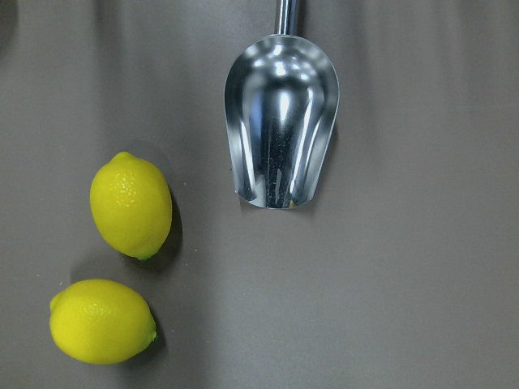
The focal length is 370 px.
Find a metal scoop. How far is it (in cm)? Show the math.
Location: (281, 85)
Endpoints: (225, 104), (337, 104)
Size in pixels = 337 - 225 = 112 px
Real size ≈ 9.7 cm
Depth = focal length · real size / size in pixels = 370 · 9.7 / 112 = 32.0 cm
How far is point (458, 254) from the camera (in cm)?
35.4
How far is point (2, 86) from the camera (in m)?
0.37
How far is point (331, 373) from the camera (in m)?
0.36
